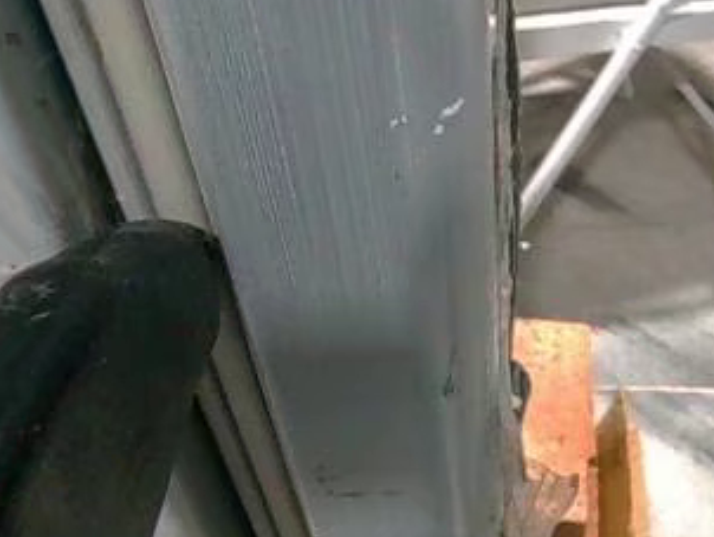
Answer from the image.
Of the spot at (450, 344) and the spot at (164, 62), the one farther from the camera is the spot at (450, 344).
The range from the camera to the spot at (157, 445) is nine centimetres.
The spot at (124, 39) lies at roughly nine centimetres from the camera.
